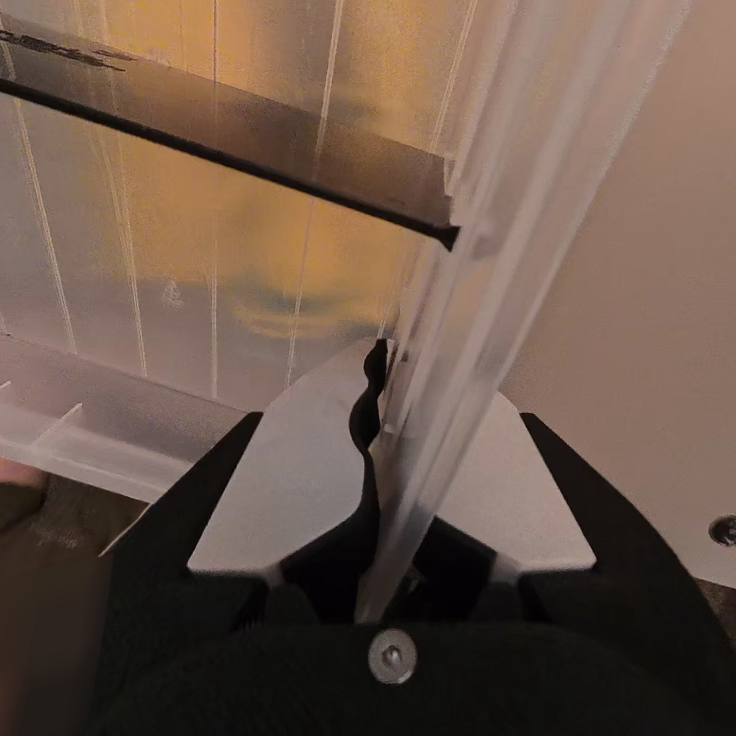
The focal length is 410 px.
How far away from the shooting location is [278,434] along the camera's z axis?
9.2cm

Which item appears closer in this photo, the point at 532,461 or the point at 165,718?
the point at 165,718

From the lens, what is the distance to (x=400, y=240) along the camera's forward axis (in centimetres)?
14.2

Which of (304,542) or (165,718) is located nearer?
(165,718)

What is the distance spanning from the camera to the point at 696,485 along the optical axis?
1.129 feet

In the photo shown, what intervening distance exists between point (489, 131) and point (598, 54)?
0.165 ft

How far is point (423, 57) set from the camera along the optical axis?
0.12 metres

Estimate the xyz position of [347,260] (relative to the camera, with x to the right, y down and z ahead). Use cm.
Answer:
(-0.7, -3.9, 15.0)

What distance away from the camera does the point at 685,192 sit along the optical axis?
0.899 feet

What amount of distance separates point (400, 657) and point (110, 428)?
6.86 inches

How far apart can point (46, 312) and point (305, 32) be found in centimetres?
16.2

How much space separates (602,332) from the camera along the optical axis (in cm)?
32.8

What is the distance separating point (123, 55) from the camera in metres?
0.13

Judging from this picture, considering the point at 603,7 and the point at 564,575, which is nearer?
the point at 603,7

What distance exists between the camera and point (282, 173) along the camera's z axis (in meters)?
0.08

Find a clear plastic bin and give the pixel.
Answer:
[173, 143]

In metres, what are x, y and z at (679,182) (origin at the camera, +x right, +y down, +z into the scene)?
(0.219, -0.130, 0.274)

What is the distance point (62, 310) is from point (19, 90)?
106mm
